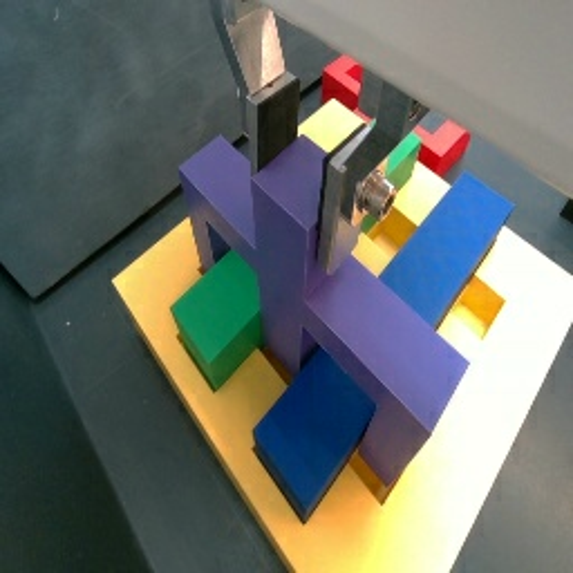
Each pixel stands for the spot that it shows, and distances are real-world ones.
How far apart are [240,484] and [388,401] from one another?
87 millimetres

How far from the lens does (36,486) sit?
180 millimetres

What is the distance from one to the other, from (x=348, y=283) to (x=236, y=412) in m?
0.088

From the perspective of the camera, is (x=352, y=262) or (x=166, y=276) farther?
(x=166, y=276)

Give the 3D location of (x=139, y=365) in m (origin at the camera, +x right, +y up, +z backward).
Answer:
(-0.108, -0.045, -0.270)

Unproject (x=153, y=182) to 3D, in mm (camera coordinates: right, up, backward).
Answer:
(-120, 76, -332)

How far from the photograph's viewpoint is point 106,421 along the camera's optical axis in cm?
25.1

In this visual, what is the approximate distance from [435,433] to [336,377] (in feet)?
0.211

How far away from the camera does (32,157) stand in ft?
0.929

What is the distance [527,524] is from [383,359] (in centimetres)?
16.5

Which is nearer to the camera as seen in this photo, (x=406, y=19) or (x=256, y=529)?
(x=406, y=19)

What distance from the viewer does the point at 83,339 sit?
0.281m

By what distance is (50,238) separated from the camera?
29.3 cm

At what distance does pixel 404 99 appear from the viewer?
0.300ft

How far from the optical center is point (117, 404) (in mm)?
257

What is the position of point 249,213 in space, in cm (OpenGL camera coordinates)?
(-1.5, 2.8, -17.6)

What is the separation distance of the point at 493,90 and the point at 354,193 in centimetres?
5.6

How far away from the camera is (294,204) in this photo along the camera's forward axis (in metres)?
0.129

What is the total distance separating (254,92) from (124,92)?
24.1cm

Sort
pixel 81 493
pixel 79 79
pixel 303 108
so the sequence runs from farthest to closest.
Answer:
pixel 303 108
pixel 79 79
pixel 81 493

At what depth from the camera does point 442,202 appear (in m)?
0.229

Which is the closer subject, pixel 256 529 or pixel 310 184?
pixel 310 184

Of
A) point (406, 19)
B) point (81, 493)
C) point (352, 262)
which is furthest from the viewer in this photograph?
point (81, 493)
